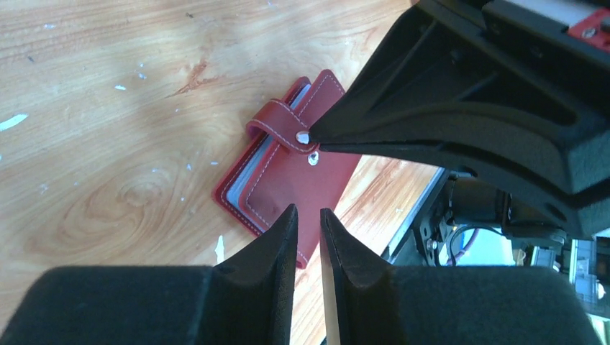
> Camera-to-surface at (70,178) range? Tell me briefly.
Its depth is about 0.119 m.
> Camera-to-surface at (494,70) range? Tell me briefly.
Its depth is about 0.095 m.
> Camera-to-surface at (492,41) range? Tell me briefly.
Its depth is about 0.095 m.
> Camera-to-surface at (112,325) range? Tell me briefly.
Its depth is about 0.031 m.
